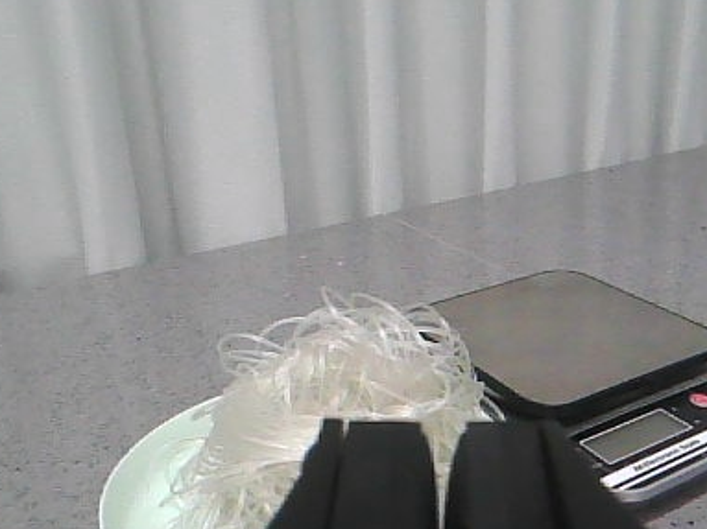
How far apart are the point at [2, 305] and the point at [525, 107] in real space, point to point?
Approximately 52.4 cm.
Q: distance between the point at [353, 4] and the point at [683, 91]?
Approximately 43.0 cm.
Camera distance of the point at [215, 456]?
Approximately 37.7 cm.
which is nearer, the point at [2, 305] or the point at [423, 4]
The point at [2, 305].
Is the point at [353, 4] farther from the camera than the point at [525, 107]?
No.
How far back from the lens is the point at [565, 32]?
Approximately 91.9 cm.
